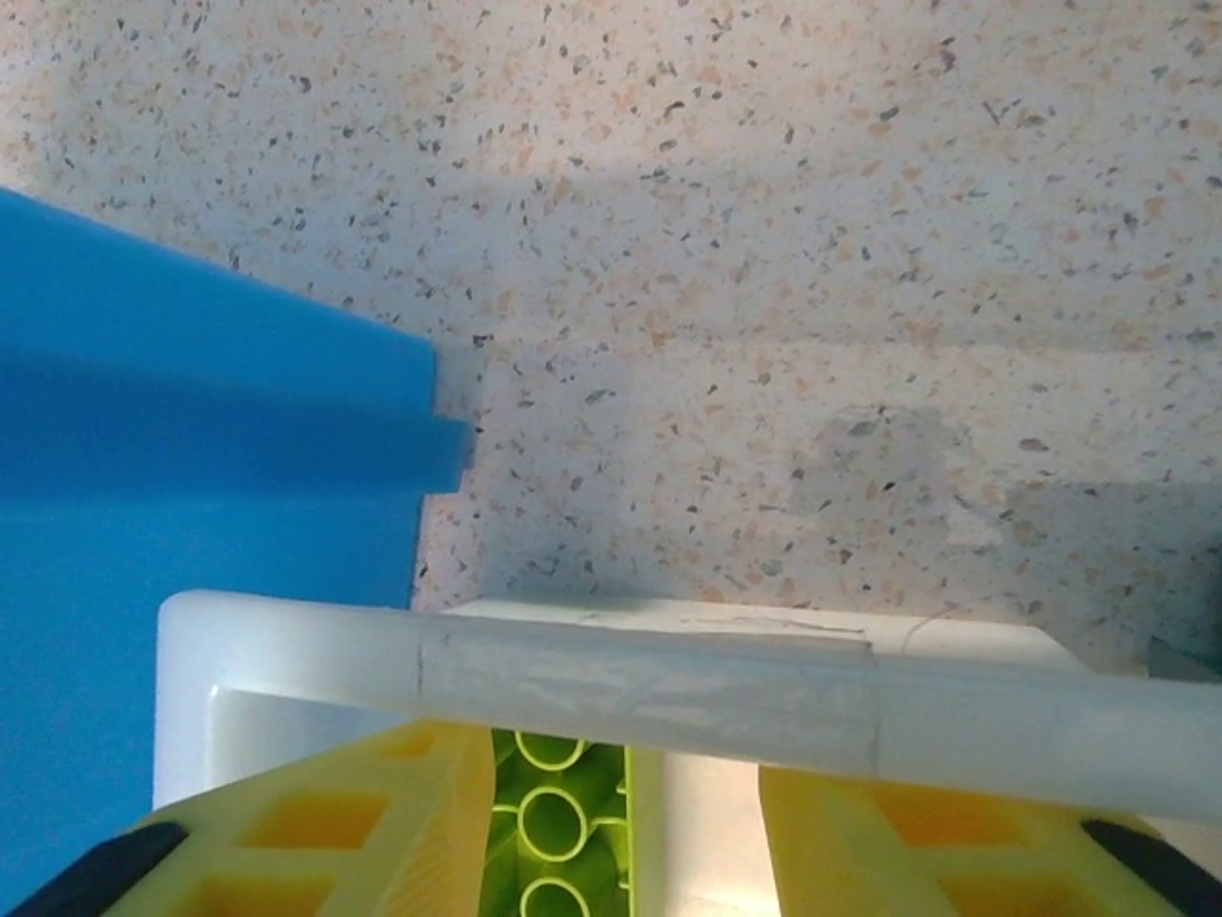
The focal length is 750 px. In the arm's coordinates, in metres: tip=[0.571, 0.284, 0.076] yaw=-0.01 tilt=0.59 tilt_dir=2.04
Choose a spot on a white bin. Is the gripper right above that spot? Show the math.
White bin: at (669, 684)
Spot straight below the gripper: (710, 658)
Offset right in the picture ≈ 0.011 m, after correcting for the viewing angle (in raw pixels, the point is left of the landing spot)
Offset up in the picture ≈ 0.012 m, after correcting for the viewing angle (in raw pixels, the point is below the landing spot)
Picture right, in the arm's axes = (cos(yaw), sin(yaw)) = (cos(-0.01), sin(-0.01)) = (1.000, -0.010)
Picture up, in the arm's axes = (-sin(yaw), cos(yaw)) = (0.010, 1.000)
Move = offset right × picture right + offset up × picture up = 0.011 × (1.000, -0.010) + 0.012 × (0.010, 1.000) = (0.011, 0.012) m
Target = tip + move = (0.571, 0.284) + (0.011, 0.012) = (0.582, 0.296) m
Distance to move = √(0.011² + 0.012²) = 0.016 m
Lined up (within 0.02 m)? 0.016 < 0.02, so yes
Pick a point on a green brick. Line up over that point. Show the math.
Green brick: at (554, 822)
Spot straight below the gripper: (710, 658)
Offset right in the picture ≈ -0.024 m
Offset up in the picture ≈ -0.025 m
Picture right, in the arm's axes = (cos(yaw), sin(yaw)) = (cos(-0.01), sin(-0.01)) = (1.000, -0.010)
Picture up, in the arm's axes = (-sin(yaw), cos(yaw)) = (0.010, 1.000)
Move = offset right × picture right + offset up × picture up = -0.024 × (1.000, -0.010) + (-0.025) × (0.010, 1.000) = (-0.024, -0.025) m
Target = tip + move = (0.571, 0.284) + (-0.024, -0.025) = (0.547, 0.259) m
Distance to move = √((-0.024)² + (-0.025)²) = 0.035 m
Lined up before moving (within 0.02 m)? 0.035 ≥ 0.02, so no
